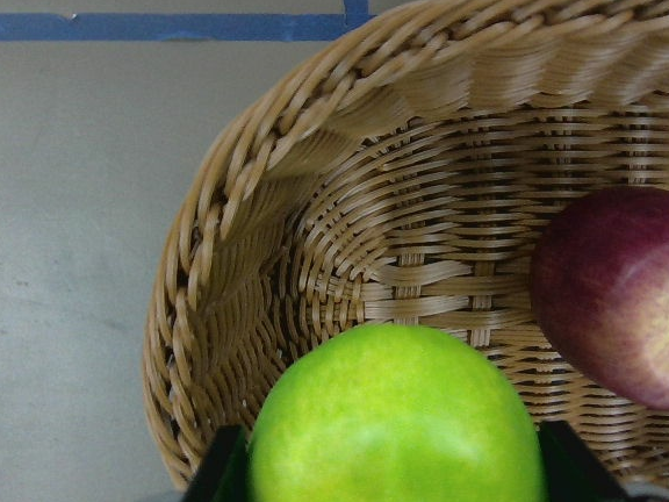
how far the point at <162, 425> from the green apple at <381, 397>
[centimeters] approx. 8.7 centimeters
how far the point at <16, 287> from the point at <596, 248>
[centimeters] approx. 23.3 centimeters
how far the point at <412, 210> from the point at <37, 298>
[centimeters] approx. 16.5 centimeters
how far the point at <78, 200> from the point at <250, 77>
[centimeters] approx. 8.7 centimeters
